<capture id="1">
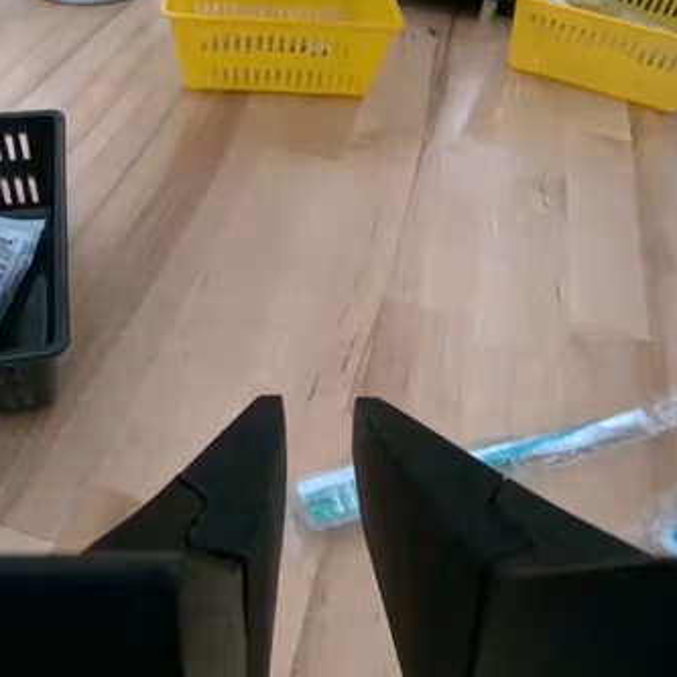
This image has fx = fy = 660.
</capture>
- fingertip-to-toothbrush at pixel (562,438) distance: 21 cm
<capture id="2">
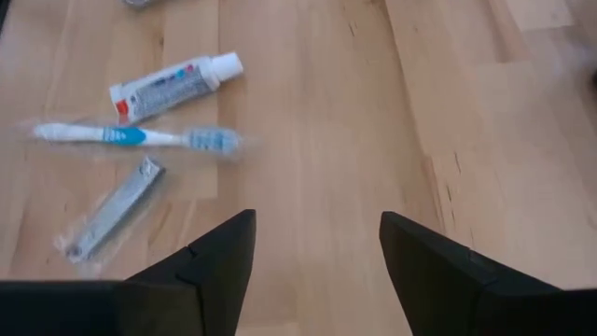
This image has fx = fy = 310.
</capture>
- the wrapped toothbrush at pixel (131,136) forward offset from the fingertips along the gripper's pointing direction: 11 cm
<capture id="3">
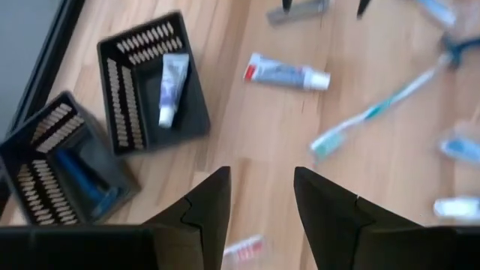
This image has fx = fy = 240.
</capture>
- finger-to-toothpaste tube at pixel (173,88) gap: 22 cm
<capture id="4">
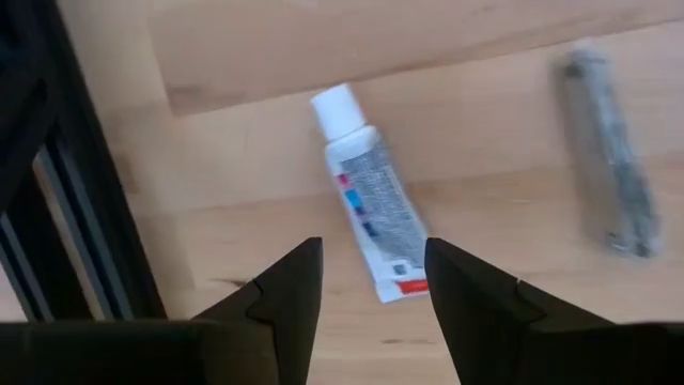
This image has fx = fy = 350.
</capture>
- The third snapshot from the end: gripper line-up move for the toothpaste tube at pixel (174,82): 10 cm to the left / 4 cm up
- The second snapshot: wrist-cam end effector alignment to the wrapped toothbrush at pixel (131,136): 12 cm to the left / 0 cm up
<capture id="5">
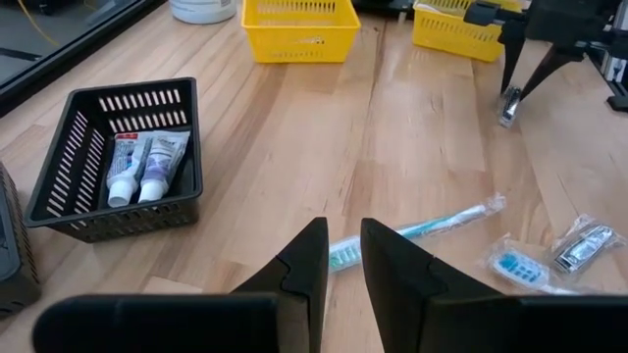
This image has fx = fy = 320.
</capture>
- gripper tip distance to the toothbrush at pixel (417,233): 18 cm
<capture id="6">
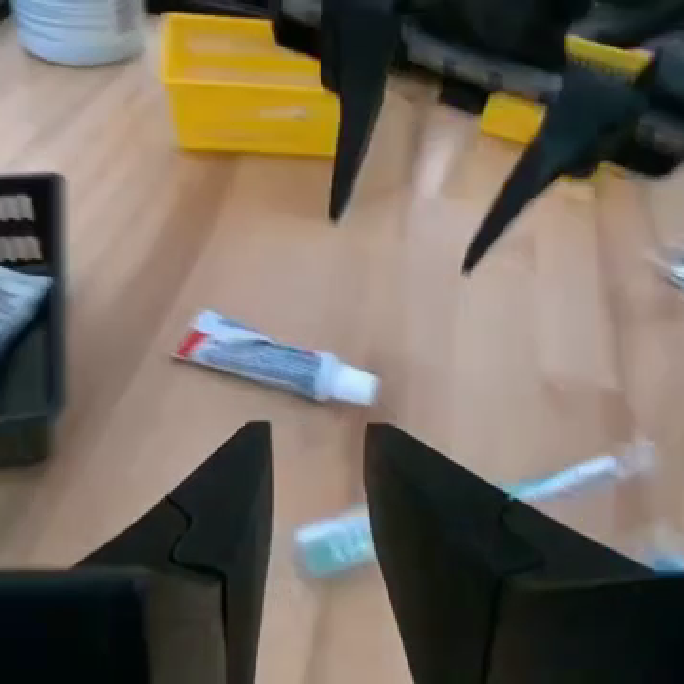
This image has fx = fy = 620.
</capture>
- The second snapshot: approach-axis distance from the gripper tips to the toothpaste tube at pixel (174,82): 13 cm
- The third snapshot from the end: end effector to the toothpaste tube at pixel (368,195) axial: 4 cm
